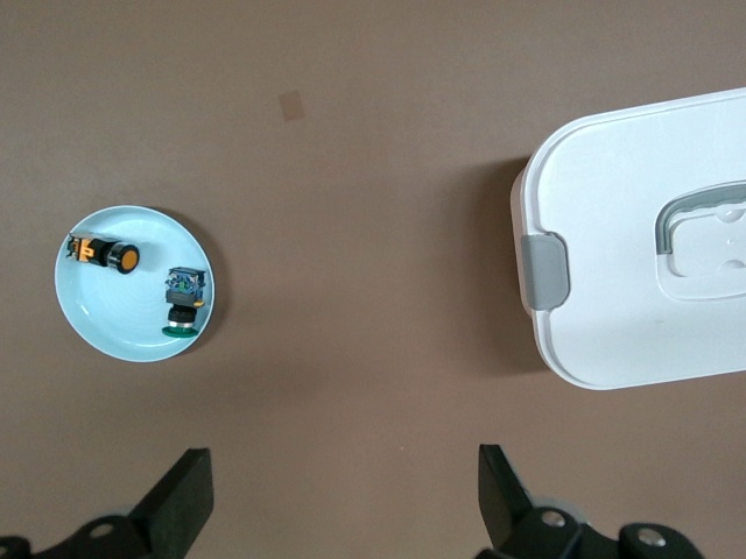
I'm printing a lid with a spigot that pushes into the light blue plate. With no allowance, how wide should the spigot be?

approx. 6.6 inches

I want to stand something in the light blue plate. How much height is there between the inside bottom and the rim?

approx. 0.6 inches

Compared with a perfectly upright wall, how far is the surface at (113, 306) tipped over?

approx. 89°

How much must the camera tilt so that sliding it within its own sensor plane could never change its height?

approx. 10°

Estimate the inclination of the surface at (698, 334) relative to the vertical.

approx. 88°

